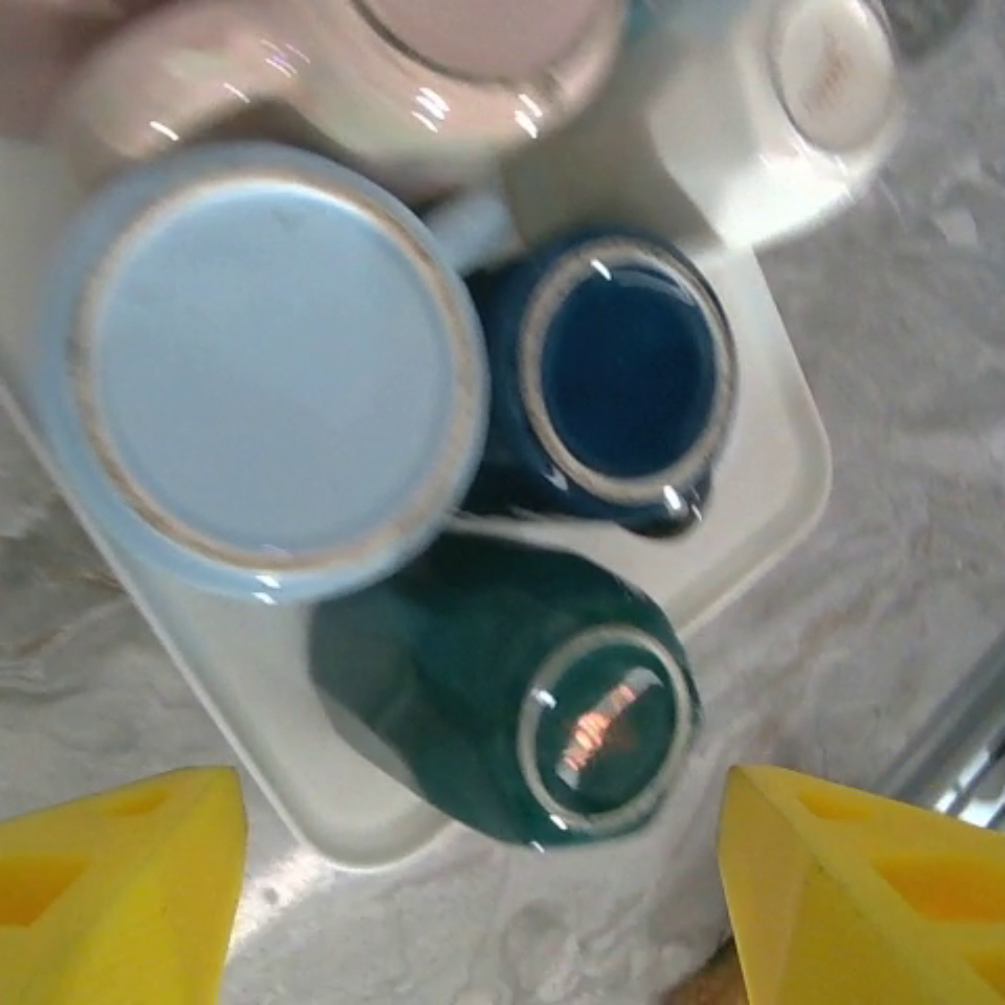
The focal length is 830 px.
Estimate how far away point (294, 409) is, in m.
0.19
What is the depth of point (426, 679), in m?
0.20
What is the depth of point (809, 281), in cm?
36.8
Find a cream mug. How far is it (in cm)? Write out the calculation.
Location: (407, 88)
Edge pixels: (65, 97), (589, 97)
Apparent size = 589 - 65 = 524 px
Real size ≈ 11.2 cm
Distance from the camera = focal length * real size / apparent size = 830 * 11.2 / 524 = 17.7 cm
